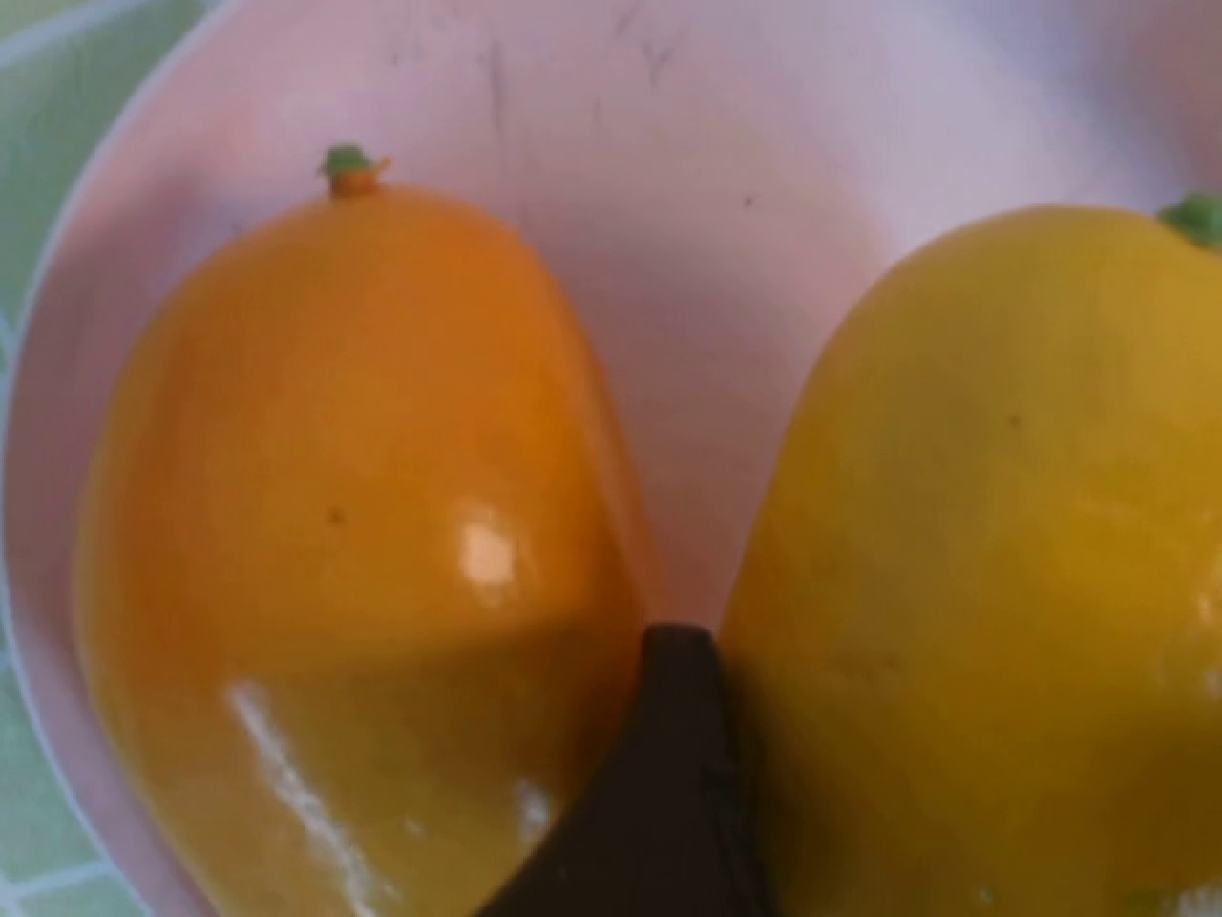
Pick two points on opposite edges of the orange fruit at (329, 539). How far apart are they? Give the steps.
Real size ~ 5.8 cm
Opposite edges: (79, 539), (632, 539)
Apparent size = 632 - 79 = 553 px
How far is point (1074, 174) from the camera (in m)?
0.148
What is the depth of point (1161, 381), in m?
0.085
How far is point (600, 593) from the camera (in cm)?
11.5
